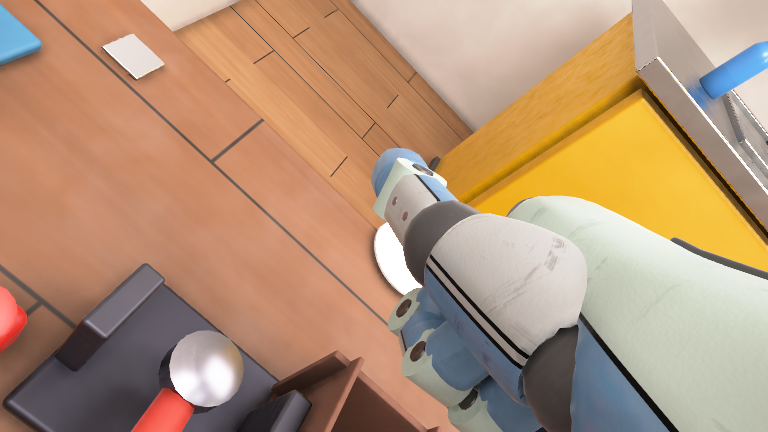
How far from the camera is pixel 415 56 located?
2283mm

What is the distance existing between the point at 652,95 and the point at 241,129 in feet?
3.477

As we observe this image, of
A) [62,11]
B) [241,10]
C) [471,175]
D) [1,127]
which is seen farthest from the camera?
[241,10]

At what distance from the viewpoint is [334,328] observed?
13.27 inches

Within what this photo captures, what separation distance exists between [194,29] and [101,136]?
141.2cm

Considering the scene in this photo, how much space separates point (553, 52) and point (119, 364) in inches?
83.52

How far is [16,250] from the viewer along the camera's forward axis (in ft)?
0.794

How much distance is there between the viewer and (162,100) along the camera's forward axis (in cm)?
33.6

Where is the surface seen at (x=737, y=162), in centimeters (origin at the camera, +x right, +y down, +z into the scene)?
(72.2, -10.9, 108.5)

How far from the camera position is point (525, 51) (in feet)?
6.937

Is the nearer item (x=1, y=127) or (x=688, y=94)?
(x=1, y=127)

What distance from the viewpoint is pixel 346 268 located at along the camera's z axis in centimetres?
36.9

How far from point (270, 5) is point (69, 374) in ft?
6.026

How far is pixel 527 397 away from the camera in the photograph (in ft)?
0.254

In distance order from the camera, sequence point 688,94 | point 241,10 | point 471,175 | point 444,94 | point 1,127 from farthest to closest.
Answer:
point 444,94 → point 241,10 → point 471,175 → point 688,94 → point 1,127

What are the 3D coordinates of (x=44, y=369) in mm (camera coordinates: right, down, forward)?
(-141, 64, 220)

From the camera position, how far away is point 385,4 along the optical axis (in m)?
2.200

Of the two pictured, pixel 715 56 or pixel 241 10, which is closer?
pixel 241 10

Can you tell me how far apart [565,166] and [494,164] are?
0.824 feet

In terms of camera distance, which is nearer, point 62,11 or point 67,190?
point 67,190

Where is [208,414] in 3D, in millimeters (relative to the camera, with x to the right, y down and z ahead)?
(-84, 95, 254)

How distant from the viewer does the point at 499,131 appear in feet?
5.503

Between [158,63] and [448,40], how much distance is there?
1997mm
